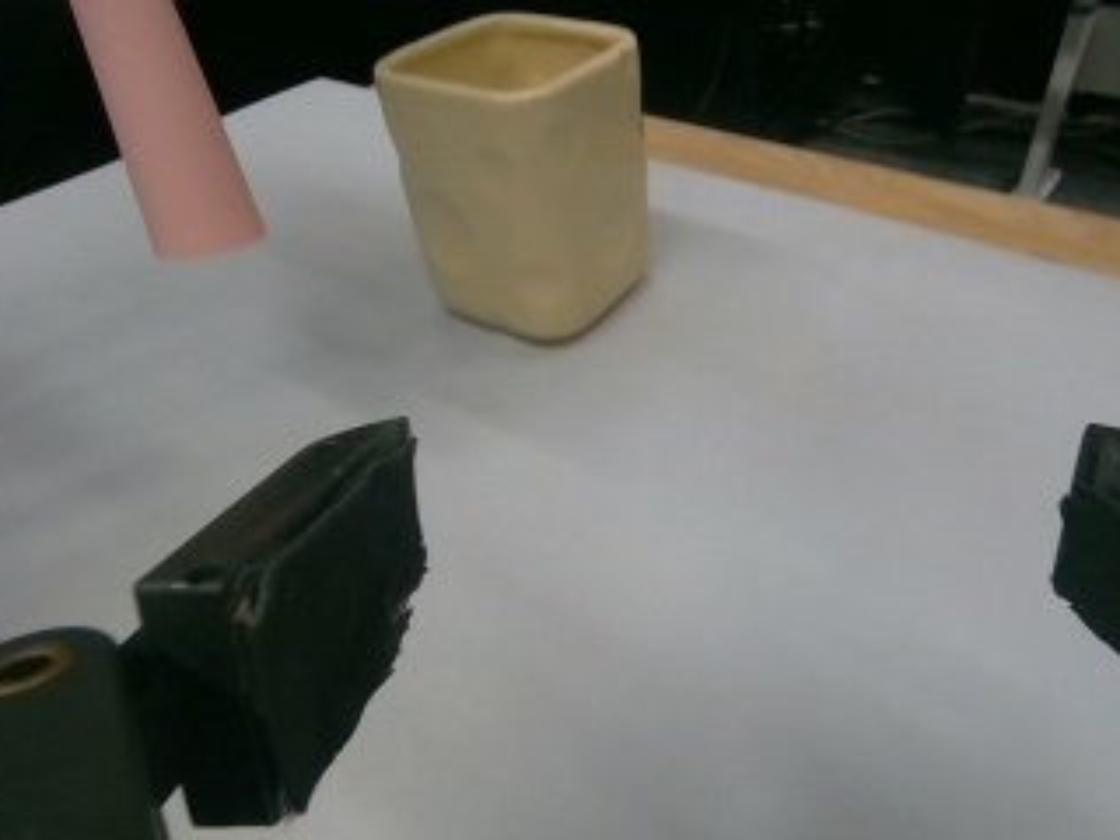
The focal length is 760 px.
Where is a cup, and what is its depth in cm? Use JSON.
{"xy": [523, 173], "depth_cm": 27.3}
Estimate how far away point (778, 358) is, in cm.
32.1
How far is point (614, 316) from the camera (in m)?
0.349
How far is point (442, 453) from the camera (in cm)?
29.0
